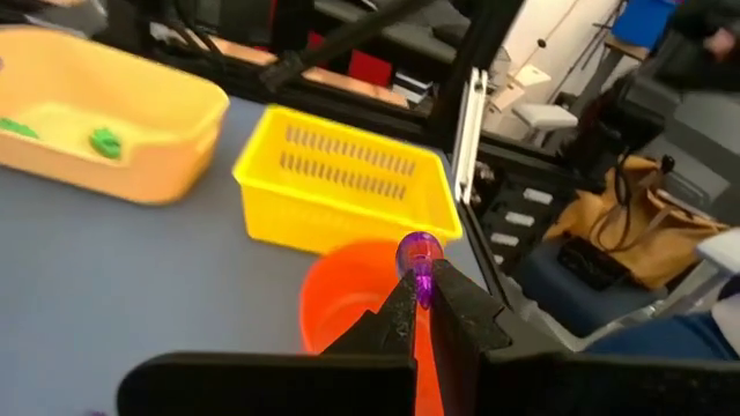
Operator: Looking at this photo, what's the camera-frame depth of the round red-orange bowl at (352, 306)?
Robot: The distance between the lens and the round red-orange bowl at (352, 306) is 242 millimetres.
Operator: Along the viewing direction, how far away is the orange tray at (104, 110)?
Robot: The orange tray at (104, 110) lies at roughly 301 millimetres from the camera.
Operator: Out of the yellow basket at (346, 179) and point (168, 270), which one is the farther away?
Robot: Of the yellow basket at (346, 179) and point (168, 270), the one farther from the camera is the yellow basket at (346, 179).
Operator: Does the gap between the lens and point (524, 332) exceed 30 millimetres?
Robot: yes
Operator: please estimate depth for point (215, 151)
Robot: Along the camera's viewing axis, point (215, 151) is 325 millimetres out.
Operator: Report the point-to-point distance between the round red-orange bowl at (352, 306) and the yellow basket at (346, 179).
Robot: In the real scene, the round red-orange bowl at (352, 306) and the yellow basket at (346, 179) are separated by 132 millimetres, point to point.
